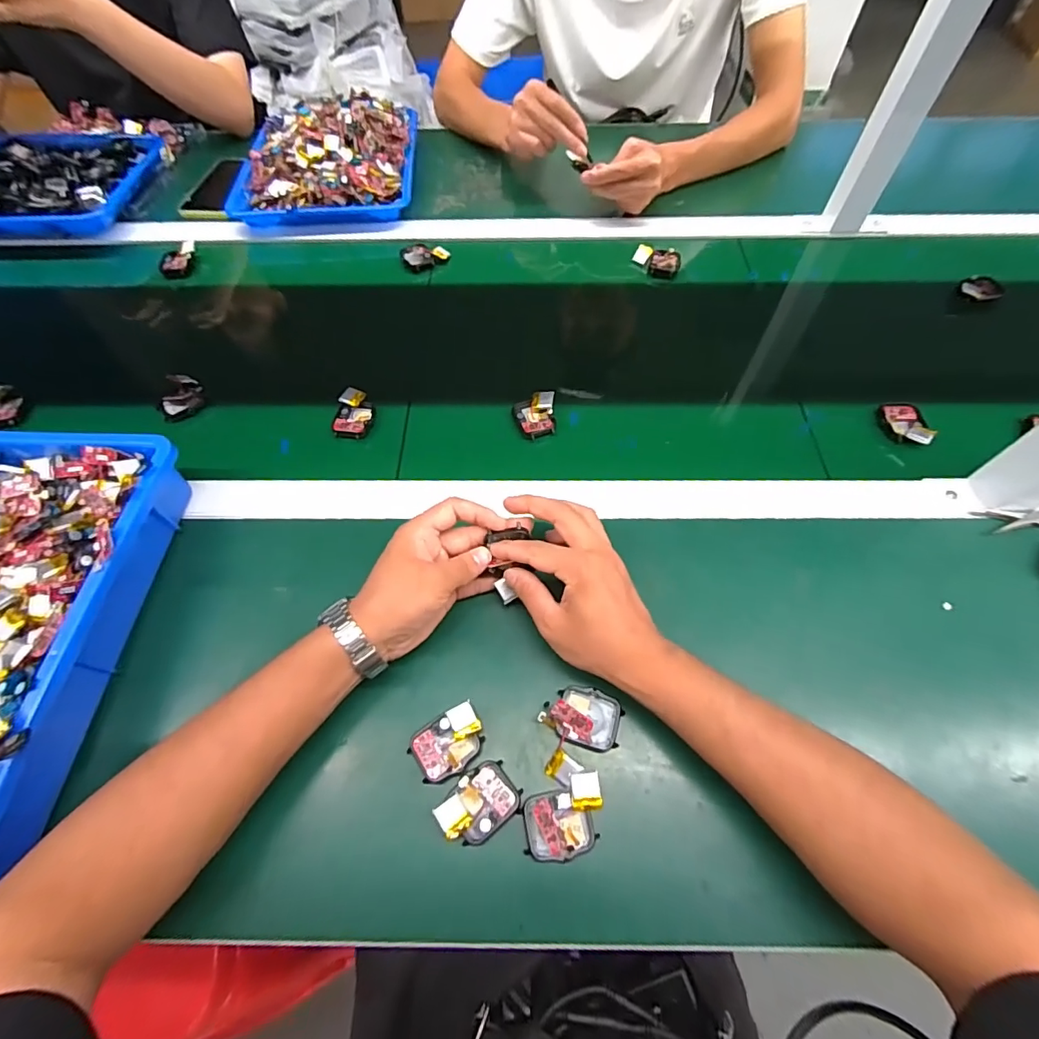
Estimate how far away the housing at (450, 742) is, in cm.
34.5
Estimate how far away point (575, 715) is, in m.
0.35
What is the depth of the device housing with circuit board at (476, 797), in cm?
32.5
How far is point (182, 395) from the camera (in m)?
0.52
